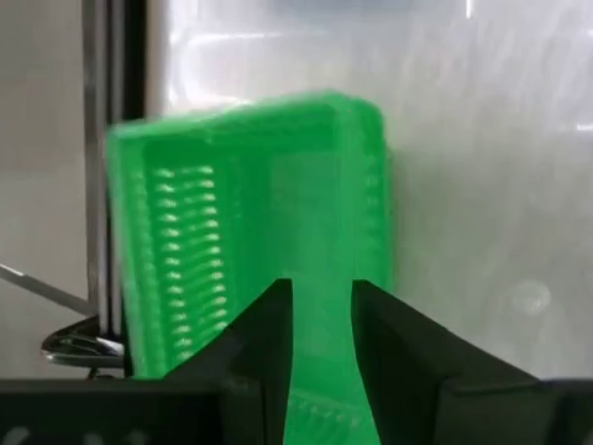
### Say whether the spot at x=524, y=187 is located less than 4 inches from the camera that shot this. Answer yes or no.
no

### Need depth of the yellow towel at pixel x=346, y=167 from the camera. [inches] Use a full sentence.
I don't see any yellow towel in this image.

### Any green basket in view? Answer yes or no.
yes

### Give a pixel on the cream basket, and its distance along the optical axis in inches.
No cream basket in view, so I can't say.

